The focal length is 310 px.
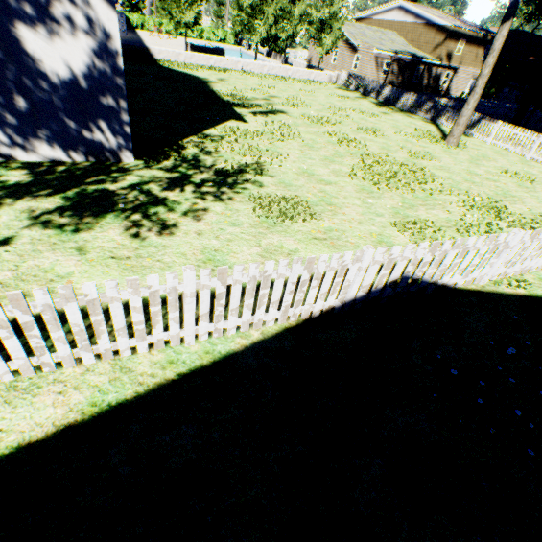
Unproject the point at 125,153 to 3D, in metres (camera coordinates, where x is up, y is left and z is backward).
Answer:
(3.20, 3.95, -8.20)

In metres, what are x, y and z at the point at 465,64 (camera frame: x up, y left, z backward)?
(26.64, -25.09, -38.53)

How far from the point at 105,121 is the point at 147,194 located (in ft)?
7.72

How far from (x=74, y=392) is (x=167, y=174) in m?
6.17

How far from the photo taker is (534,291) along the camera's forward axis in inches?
257

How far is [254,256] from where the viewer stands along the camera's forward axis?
593cm

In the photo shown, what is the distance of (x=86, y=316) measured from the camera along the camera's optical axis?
4278 mm

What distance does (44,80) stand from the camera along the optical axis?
6671 millimetres

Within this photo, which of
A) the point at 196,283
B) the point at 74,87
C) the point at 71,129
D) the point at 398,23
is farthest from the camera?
the point at 398,23

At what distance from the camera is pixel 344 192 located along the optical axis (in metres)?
9.09

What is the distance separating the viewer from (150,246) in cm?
568

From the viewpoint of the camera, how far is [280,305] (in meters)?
5.02

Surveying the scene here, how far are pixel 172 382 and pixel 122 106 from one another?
7.07 m

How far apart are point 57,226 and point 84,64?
3.96 m

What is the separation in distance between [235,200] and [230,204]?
25 centimetres

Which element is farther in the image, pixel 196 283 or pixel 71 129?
pixel 71 129

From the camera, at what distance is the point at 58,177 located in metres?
7.11

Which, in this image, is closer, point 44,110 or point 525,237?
point 525,237

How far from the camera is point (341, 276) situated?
14.6 feet

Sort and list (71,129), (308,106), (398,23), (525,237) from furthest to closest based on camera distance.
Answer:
(398,23) → (308,106) → (71,129) → (525,237)

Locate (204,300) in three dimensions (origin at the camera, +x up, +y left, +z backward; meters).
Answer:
(-0.35, 0.80, -3.72)

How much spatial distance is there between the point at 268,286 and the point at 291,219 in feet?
11.7

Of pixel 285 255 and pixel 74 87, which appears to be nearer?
pixel 285 255
